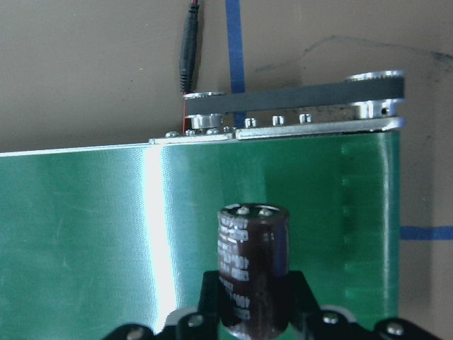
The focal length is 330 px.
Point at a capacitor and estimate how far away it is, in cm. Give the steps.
Position in the image: (252, 244)
Endpoints: (219, 272), (287, 271)
Size in the image = sqrt((287 - 219)**2 + (272 - 271)**2) = 68 px
True size ~ 2.9 cm
Depth = focal length * true size / size in the image = 330 * 2.9 / 68 = 14.1 cm
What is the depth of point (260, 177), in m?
0.17
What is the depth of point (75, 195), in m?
0.20
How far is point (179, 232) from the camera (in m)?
0.19
